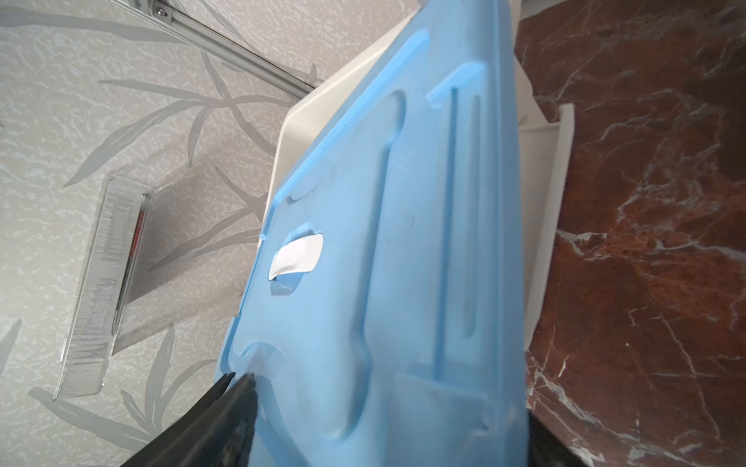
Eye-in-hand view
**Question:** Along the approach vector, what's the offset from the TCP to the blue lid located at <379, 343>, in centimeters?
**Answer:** 1.2 centimeters

